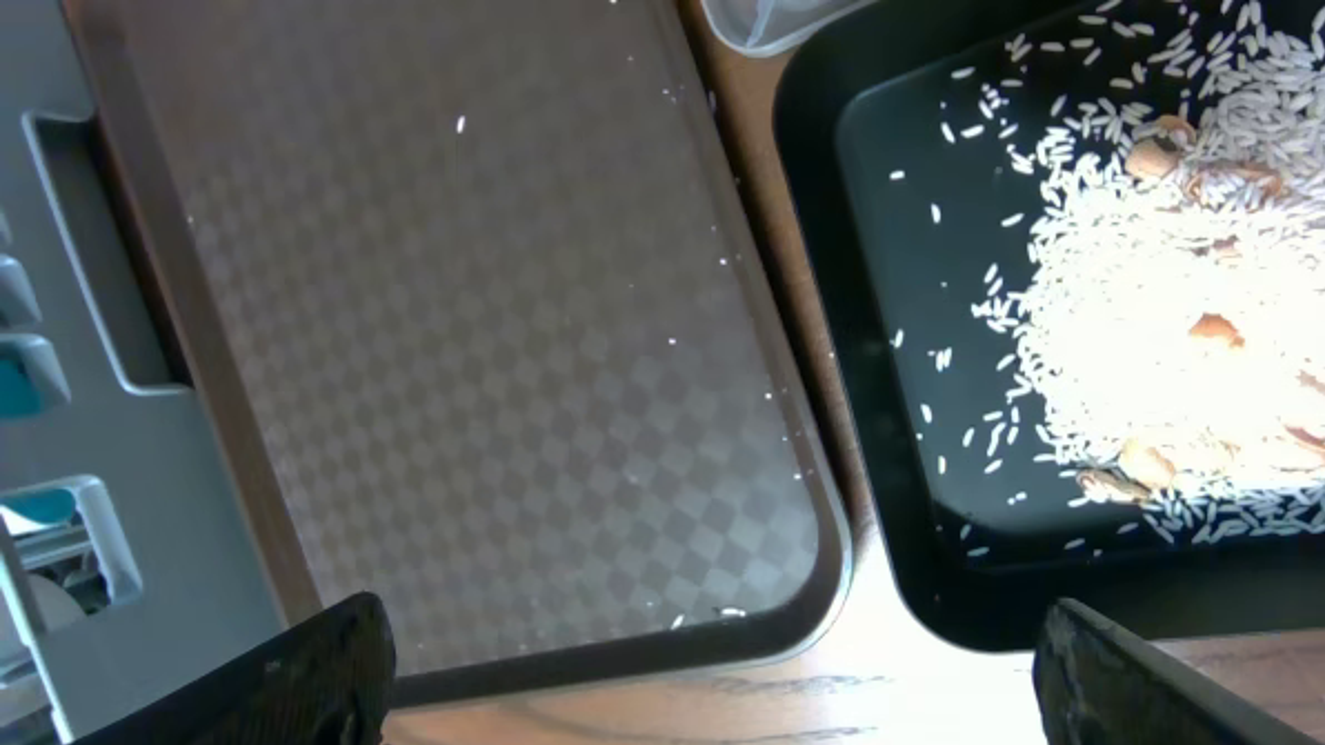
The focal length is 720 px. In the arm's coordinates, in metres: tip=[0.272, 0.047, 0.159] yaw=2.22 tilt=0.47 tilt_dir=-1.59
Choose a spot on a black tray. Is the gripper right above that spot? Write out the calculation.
Black tray: at (868, 81)
Going straight down, the gripper lands at: (877, 445)
Error right in the picture ~ -0.009 m
Error up in the picture ~ 0.115 m
Picture right, in the arm's axes = (cos(yaw), sin(yaw)) = (cos(2.22), sin(2.22)) = (-0.605, 0.797)
Picture up, in the arm's axes = (-sin(yaw), cos(yaw)) = (-0.797, -0.605)
Move = error right * picture right + error up * picture up = -0.009 * (-0.605, 0.797) + 0.115 * (-0.797, -0.605) = (-0.086, -0.077) m
Goal = tip + move = (0.272, 0.047) + (-0.086, -0.077) = (0.186, -0.030) m
Distance to move = sqrt((-0.086)**2 + (-0.077)**2) = 0.115 m
Lined up (within 0.02 m)? 0.115 >= 0.02, so no
